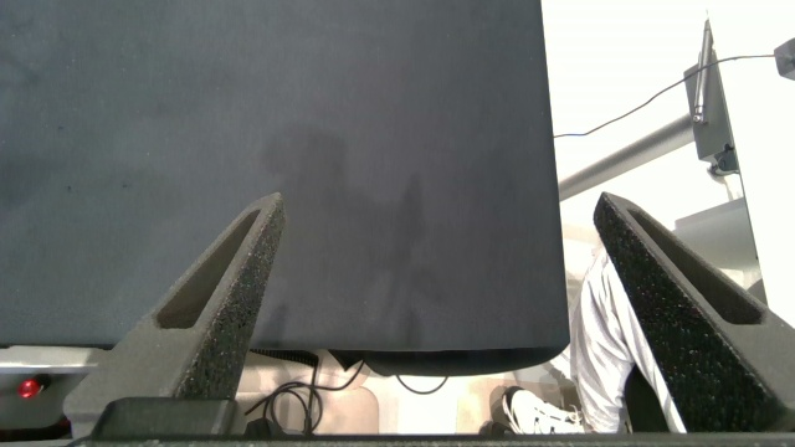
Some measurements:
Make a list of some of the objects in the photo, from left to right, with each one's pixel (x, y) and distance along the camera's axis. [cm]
1. black cable: [268, 401]; 93.4 cm
2. white sneaker: [527, 414]; 100.0 cm

